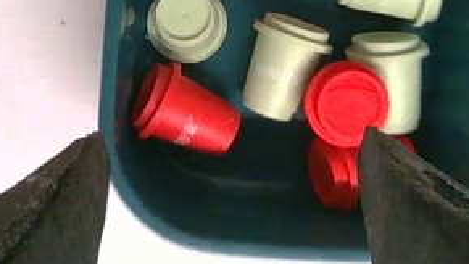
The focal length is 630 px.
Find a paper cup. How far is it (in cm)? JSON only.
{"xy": [289, 49], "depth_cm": 27.1}
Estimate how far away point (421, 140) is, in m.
0.293
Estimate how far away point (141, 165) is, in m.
0.270
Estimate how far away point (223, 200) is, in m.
0.289
